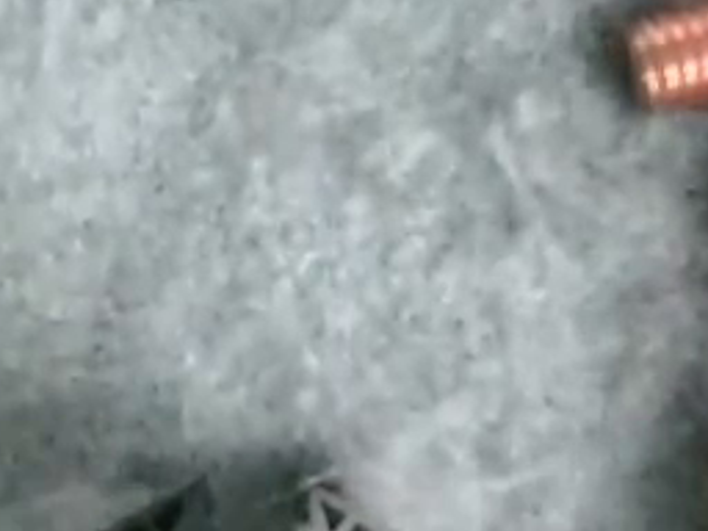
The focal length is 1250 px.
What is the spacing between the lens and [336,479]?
0.394 feet

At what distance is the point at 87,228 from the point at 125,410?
0.72 inches

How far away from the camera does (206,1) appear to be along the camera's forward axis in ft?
0.38

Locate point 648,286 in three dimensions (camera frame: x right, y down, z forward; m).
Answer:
(0.027, 0.002, 0.117)

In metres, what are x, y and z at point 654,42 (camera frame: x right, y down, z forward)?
(0.026, -0.019, 0.110)

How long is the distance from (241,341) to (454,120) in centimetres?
2.9

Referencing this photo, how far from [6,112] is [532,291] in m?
0.05

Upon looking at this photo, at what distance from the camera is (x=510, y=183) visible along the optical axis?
0.12m

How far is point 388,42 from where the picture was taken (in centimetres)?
11.6

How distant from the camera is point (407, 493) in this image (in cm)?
12.0

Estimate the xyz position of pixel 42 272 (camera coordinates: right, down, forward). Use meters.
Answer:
(-0.030, 0.001, 0.119)

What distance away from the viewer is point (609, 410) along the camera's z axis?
0.389 feet

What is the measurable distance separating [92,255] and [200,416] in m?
0.02

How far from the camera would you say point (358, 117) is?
0.12 metres

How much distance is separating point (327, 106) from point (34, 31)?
2.9cm

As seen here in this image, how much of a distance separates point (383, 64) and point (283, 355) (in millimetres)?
29

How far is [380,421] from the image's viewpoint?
0.391 feet

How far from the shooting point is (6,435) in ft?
0.40
